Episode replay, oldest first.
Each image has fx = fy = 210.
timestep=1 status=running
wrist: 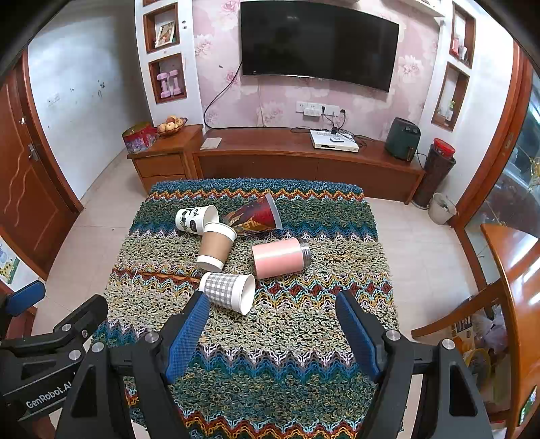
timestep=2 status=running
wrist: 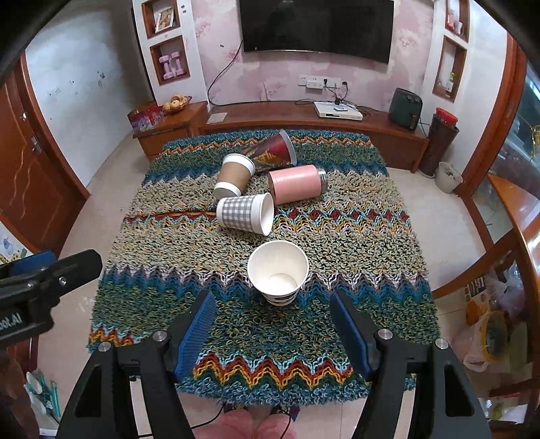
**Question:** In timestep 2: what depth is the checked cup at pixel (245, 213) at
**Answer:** Approx. 32.7 cm

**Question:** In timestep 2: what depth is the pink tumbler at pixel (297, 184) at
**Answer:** Approx. 36.6 cm

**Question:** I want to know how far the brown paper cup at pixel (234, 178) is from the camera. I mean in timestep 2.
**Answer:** Approx. 37.9 cm

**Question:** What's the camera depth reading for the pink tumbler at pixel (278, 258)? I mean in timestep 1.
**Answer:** Approx. 37.2 cm

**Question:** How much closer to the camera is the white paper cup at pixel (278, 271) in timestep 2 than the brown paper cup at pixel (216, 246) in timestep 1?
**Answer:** 10.0 cm

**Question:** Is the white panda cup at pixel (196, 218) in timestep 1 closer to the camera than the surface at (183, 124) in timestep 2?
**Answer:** Yes

